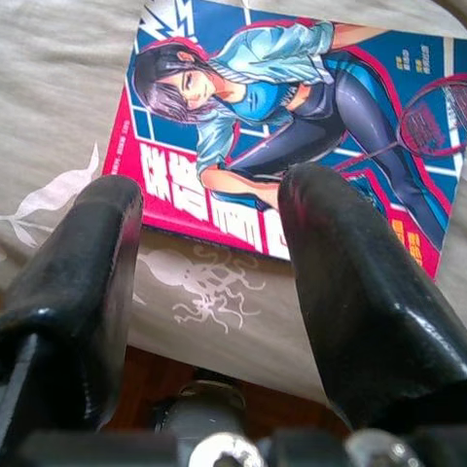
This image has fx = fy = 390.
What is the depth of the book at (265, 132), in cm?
23.9
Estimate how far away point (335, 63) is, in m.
0.24
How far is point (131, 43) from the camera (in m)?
0.26
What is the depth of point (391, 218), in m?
0.23
